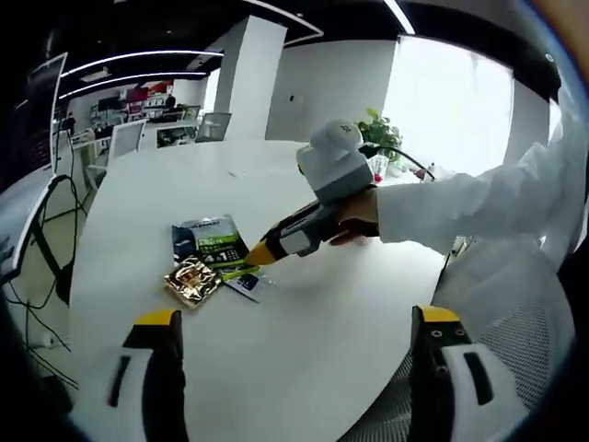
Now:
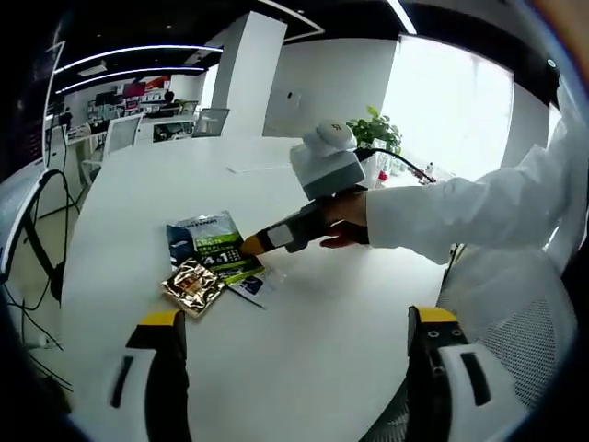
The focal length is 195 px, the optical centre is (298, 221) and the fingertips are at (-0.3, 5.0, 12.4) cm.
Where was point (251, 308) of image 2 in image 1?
[247, 303]
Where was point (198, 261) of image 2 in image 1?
[199, 259]
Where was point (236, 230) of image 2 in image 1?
[236, 232]
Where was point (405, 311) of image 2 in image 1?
[407, 309]
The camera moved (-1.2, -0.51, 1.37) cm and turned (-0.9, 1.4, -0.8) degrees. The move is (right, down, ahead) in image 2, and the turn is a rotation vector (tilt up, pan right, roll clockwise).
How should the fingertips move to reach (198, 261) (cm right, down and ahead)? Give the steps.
In image 1: (199, 259)
Lens distortion: too large to triangulate
Depth by eye: about 23.0 cm
Right of the camera: about -13.1 cm
Down from the camera: about 5.4 cm
Offset = (right, down, depth) - fingertips = (-13.1, 5.4, 23.0) - (-0.3, 5.0, 12.4) = (-12.8, 0.4, 10.6) cm
Between the fingers? no
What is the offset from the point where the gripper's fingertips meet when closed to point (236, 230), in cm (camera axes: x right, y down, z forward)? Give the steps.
In image 1: (236, 232)
Lens distortion: small
With the camera's turn undone = (236, 232) rotated by (0.9, -1.4, 0.8) degrees = (231, 228)
Parallax in x = 231 - 236 = -5 px, too small to triangulate
Depth by eye: about 30.8 cm
Right of the camera: about -10.2 cm
Down from the camera: about 1.5 cm
Offset = (right, down, depth) - fingertips = (-10.2, 1.5, 30.8) - (-0.3, 5.0, 12.4) = (-9.9, -3.5, 18.4) cm
Between the fingers? no
